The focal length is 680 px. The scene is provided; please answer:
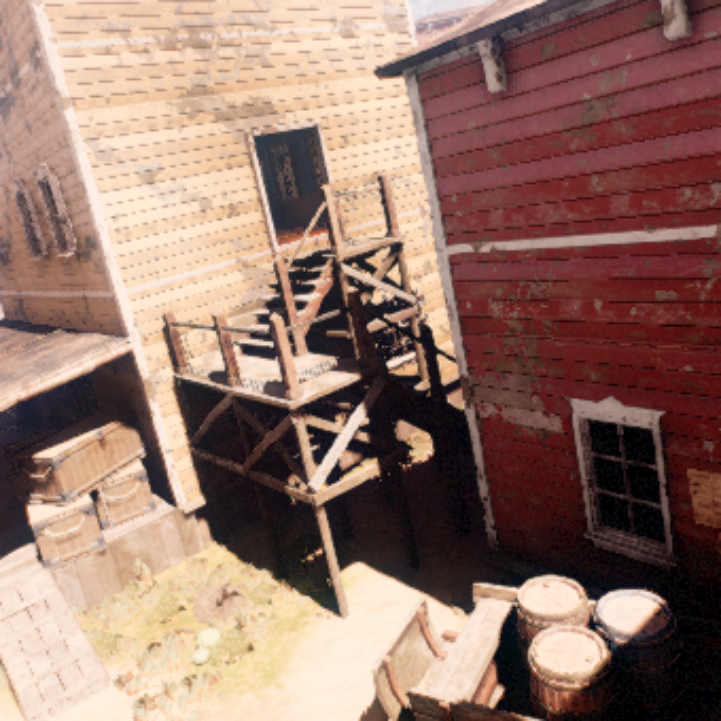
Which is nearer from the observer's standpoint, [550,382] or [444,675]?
[444,675]

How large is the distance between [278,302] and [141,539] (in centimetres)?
492

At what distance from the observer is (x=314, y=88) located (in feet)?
44.0

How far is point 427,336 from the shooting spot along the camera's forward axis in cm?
1056

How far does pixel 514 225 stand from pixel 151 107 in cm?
734

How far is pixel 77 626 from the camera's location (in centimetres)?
1026

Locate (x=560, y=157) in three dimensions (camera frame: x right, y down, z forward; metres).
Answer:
(1.88, -1.93, 6.45)

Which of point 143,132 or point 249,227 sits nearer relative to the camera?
point 143,132

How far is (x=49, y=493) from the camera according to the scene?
11.3m

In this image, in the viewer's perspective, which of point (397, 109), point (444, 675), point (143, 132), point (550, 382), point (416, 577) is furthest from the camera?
point (397, 109)

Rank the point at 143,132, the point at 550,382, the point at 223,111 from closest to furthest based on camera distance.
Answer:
the point at 550,382 → the point at 143,132 → the point at 223,111

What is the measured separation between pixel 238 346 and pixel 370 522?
13.4 ft

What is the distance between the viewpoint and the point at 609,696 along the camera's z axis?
554cm

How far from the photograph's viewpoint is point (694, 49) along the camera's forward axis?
5282 millimetres

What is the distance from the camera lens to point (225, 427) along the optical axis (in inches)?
503

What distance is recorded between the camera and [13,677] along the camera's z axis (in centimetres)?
952

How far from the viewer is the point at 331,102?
1370cm

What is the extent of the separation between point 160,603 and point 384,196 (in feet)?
26.1

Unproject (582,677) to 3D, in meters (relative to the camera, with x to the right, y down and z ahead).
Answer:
(1.71, 2.46, 5.44)

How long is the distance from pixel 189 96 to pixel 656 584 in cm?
1035

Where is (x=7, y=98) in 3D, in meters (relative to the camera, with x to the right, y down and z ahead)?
(-6.80, -5.03, 12.58)

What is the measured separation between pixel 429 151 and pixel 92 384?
9788 mm
